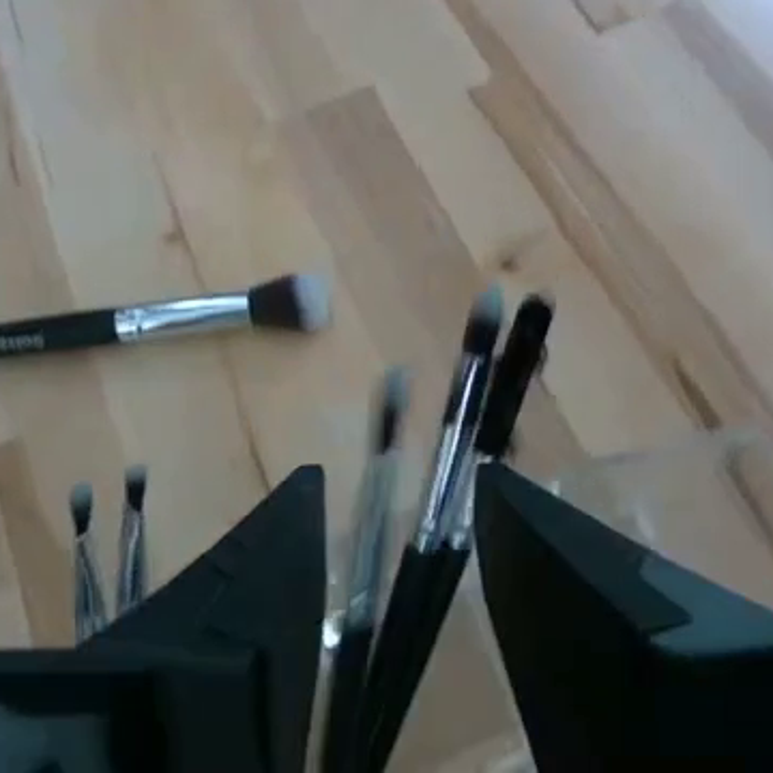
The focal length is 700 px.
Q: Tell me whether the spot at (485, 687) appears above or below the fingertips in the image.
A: below
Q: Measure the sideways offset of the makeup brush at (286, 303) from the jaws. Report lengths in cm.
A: left by 3.0
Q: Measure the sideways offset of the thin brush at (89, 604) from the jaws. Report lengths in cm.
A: left by 9.0
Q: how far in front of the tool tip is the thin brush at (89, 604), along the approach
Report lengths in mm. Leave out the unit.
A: 81
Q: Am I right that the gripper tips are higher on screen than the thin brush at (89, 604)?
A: yes
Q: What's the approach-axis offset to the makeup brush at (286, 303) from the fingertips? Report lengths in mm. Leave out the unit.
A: 129
